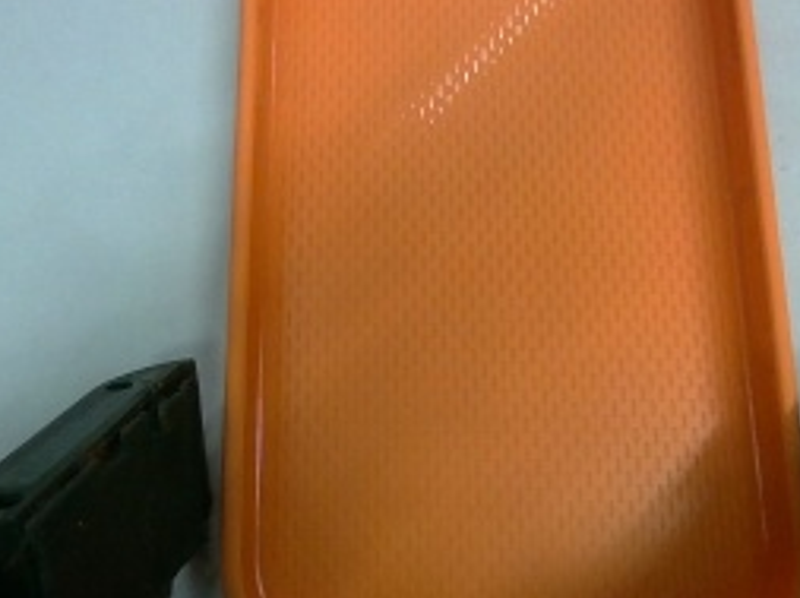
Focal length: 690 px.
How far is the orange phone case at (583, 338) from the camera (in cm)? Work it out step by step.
Actual size ≈ 7.2 cm
Opposite edges: (232, 338), (788, 338)
Apparent size = 788 − 232 = 556 px
Depth = focal length × actual size ÷ apparent size = 690 × 7.2 ÷ 556 = 8.9 cm
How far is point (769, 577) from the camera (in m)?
0.086
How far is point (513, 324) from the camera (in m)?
0.093
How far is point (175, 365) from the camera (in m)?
0.085
